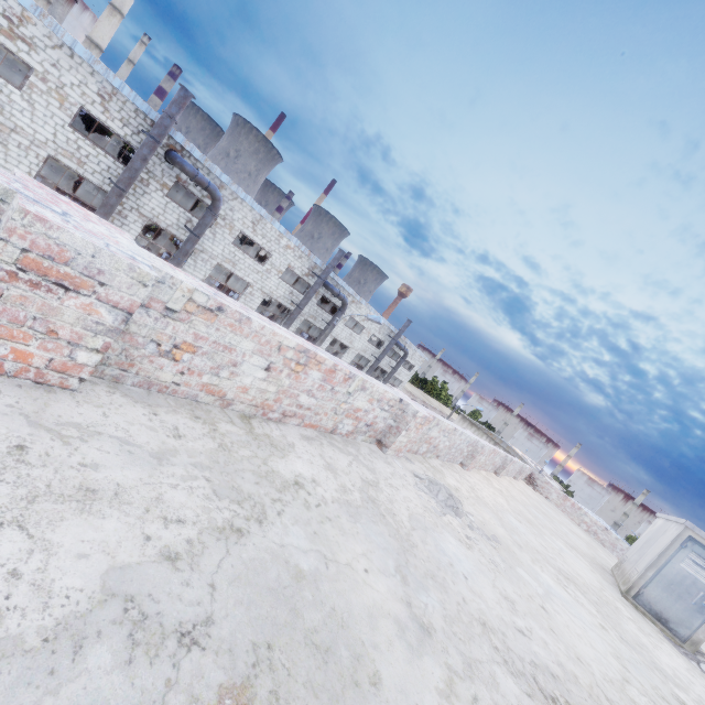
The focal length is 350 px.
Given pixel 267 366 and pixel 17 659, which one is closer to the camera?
pixel 17 659

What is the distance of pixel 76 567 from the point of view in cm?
122

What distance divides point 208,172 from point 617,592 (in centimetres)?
2390

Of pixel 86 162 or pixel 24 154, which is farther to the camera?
pixel 86 162

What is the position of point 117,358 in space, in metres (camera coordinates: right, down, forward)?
(-1.47, 0.04, 2.20)

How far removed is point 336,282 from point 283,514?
2833 centimetres

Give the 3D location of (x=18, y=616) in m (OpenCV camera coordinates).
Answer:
(-0.97, 0.76, 1.02)

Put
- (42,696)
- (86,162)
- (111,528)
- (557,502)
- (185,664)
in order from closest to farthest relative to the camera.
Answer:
1. (42,696)
2. (185,664)
3. (111,528)
4. (86,162)
5. (557,502)

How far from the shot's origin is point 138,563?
4.53 ft

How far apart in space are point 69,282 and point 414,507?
3.77m

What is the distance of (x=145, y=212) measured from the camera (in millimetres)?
18688

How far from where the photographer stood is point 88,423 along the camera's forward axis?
1827mm

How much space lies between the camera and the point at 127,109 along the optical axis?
1609 cm

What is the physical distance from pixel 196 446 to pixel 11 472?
977 millimetres

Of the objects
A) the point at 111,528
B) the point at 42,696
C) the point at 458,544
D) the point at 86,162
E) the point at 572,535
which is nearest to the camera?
the point at 42,696

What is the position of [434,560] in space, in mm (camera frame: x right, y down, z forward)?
(743, 1880, 3191)

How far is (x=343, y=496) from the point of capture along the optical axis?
3.06 metres

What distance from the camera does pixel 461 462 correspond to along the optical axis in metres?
8.78

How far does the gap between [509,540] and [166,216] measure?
2147cm

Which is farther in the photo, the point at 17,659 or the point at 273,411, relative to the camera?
the point at 273,411

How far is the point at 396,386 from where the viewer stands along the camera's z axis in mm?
46219

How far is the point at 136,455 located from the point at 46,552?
674mm

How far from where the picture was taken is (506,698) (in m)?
2.18
